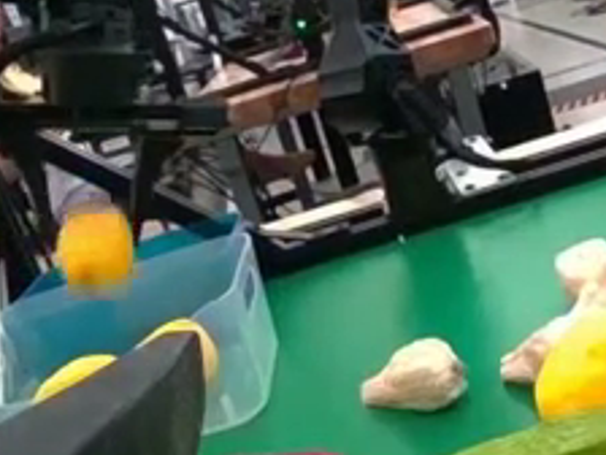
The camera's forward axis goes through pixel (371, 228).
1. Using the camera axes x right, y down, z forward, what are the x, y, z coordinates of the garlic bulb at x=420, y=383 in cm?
(2.4, 8.9, 49.9)
